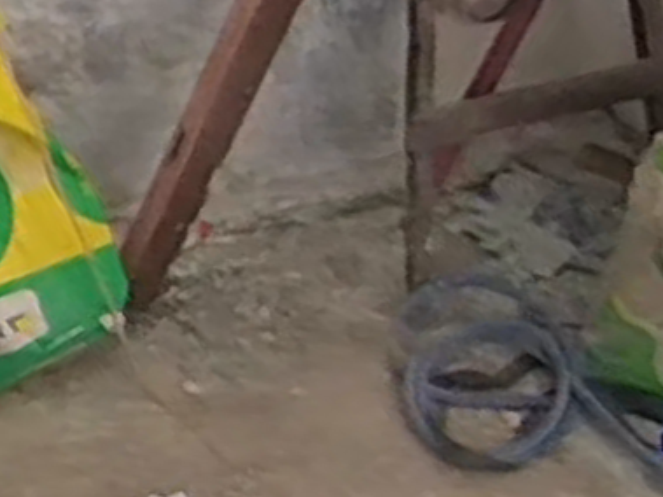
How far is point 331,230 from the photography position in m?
2.216

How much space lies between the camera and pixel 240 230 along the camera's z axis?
222.0cm

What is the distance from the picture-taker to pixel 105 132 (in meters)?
2.080

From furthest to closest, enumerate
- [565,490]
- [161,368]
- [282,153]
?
[282,153] > [161,368] > [565,490]

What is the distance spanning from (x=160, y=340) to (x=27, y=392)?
0.216 metres

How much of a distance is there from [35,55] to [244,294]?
0.488 metres

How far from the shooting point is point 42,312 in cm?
183.9

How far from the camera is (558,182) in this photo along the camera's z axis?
220.0 cm

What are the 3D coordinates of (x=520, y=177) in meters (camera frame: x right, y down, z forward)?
(0.324, -0.121, 2.212)

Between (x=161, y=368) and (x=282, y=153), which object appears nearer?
(x=161, y=368)

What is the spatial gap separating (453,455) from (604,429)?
21.4cm

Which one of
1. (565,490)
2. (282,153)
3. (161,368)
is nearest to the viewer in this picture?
(565,490)

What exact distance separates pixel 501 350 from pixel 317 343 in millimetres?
279

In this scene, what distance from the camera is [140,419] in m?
1.889

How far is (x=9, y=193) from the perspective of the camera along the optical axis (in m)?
1.835

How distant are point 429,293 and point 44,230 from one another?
23.21 inches

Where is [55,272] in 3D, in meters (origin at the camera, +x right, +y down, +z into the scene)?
(-0.396, 0.034, 1.842)

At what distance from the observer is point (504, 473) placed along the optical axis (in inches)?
70.43

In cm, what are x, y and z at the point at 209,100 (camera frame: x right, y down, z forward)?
(-17.1, -20.7, 180.5)

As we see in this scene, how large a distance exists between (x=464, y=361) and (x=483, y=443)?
14.6 cm

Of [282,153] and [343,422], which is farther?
[282,153]

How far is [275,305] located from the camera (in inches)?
79.63
